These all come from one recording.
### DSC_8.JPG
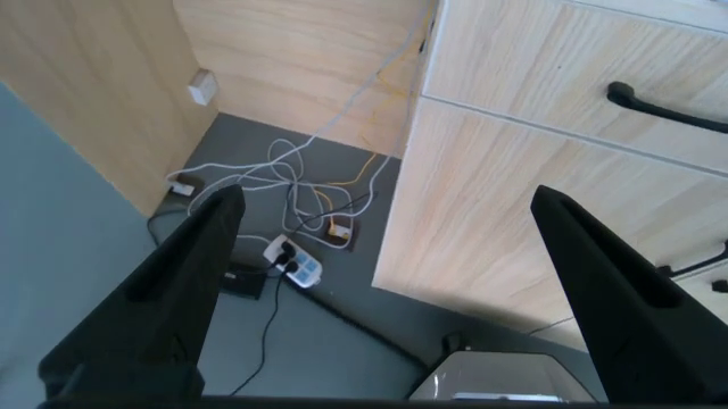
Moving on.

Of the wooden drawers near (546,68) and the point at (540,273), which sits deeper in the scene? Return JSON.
{"value": "point at (540,273)"}
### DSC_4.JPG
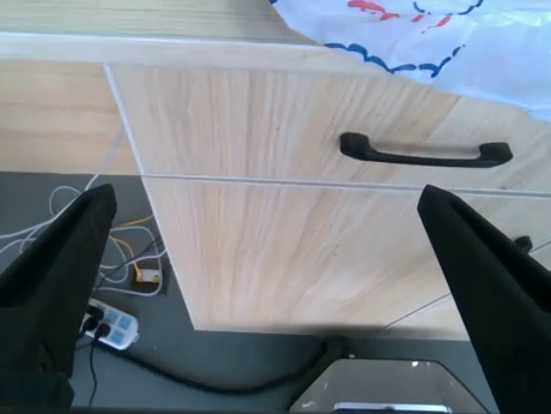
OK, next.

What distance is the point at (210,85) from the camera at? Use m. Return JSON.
{"value_m": 0.249}
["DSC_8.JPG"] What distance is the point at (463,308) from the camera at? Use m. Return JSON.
{"value_m": 0.949}
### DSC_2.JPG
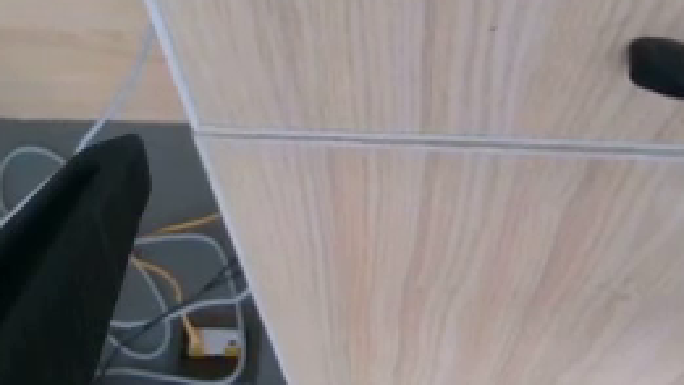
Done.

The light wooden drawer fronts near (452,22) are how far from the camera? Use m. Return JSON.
{"value_m": 0.279}
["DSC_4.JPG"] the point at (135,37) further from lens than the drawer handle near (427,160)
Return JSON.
{"value": false}
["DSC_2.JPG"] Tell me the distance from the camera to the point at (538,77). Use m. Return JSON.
{"value_m": 0.302}
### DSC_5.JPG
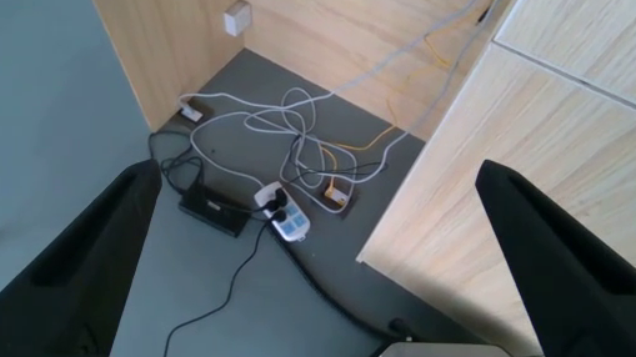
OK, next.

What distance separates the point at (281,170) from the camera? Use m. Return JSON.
{"value_m": 1.149}
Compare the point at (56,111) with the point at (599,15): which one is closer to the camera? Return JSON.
{"value": "point at (599,15)"}
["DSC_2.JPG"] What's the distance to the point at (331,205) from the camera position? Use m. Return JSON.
{"value_m": 0.401}
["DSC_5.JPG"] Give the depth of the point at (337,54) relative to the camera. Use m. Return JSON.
{"value_m": 1.166}
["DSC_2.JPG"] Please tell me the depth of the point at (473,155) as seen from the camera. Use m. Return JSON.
{"value_m": 0.354}
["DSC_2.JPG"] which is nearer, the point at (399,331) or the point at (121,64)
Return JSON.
{"value": "point at (399,331)"}
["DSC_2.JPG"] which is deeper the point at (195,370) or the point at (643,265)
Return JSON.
{"value": "point at (195,370)"}
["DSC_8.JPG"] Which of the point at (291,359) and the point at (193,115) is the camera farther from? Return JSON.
{"value": "point at (193,115)"}
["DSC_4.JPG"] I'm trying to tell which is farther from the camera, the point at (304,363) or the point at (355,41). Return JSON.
{"value": "point at (304,363)"}
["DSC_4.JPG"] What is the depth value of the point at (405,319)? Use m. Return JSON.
{"value_m": 0.836}
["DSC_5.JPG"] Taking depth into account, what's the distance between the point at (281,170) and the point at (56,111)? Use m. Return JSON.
{"value_m": 0.699}
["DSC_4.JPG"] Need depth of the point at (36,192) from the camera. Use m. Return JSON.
{"value_m": 1.064}
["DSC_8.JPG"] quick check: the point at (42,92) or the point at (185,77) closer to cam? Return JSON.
{"value": "point at (42,92)"}
